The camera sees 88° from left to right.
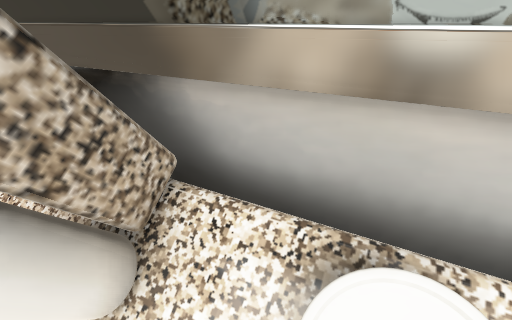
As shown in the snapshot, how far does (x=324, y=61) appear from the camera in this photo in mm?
144

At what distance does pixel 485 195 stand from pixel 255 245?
0.702 feet

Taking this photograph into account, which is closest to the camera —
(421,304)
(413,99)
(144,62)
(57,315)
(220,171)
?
(421,304)

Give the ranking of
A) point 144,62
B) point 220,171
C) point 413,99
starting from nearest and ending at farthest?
point 413,99 → point 144,62 → point 220,171

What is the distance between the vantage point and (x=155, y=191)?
239 millimetres

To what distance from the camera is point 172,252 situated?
8.88 inches

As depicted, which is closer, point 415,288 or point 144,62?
point 415,288

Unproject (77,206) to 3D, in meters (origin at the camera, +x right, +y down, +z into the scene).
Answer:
(-0.119, 0.031, 0.177)

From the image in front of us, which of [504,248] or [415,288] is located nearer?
[415,288]

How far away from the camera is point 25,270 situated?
14.3cm

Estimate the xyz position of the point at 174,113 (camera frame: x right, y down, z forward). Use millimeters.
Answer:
(-100, -57, 326)

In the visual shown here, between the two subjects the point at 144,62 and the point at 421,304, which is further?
the point at 144,62

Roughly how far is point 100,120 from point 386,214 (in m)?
0.372

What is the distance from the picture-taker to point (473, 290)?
0.528 ft

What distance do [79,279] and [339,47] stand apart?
21.1 cm

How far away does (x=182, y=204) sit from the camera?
0.244 meters

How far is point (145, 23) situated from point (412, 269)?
0.774 ft

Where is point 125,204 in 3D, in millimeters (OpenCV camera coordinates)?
(-104, 36, 212)

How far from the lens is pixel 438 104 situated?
0.142 m

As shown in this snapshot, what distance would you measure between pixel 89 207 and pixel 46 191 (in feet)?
0.105

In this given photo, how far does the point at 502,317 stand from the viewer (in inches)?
6.00

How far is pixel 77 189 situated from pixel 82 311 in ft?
0.288

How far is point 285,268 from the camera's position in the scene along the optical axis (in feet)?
0.641
